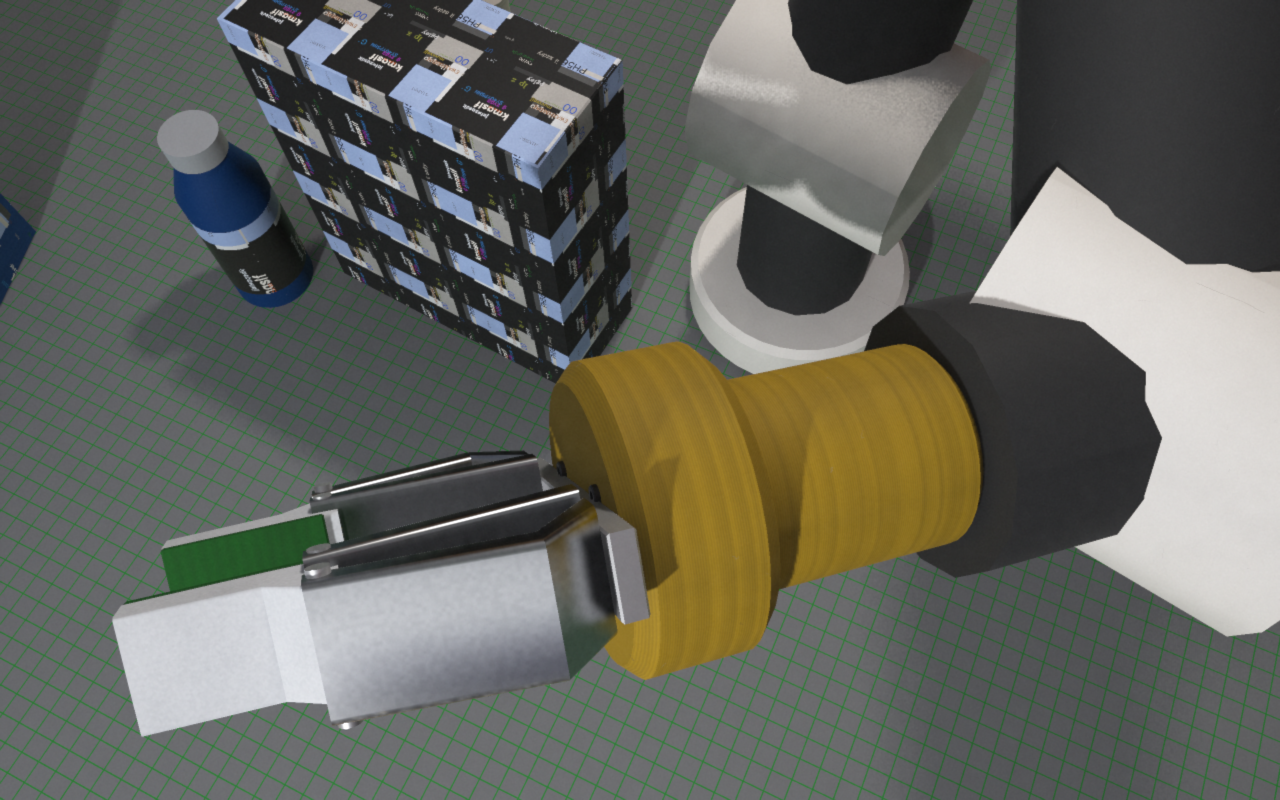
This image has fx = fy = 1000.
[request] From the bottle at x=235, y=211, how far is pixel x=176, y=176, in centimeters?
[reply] 3.2
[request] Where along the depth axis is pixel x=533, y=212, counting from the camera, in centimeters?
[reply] 42.5
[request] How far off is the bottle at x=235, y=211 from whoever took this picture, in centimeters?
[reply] 52.3
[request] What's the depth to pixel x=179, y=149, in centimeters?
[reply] 49.3
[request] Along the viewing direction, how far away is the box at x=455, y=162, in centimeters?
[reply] 42.6
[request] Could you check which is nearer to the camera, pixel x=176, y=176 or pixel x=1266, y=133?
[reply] pixel x=1266, y=133
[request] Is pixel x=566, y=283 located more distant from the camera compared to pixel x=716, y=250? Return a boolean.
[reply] false
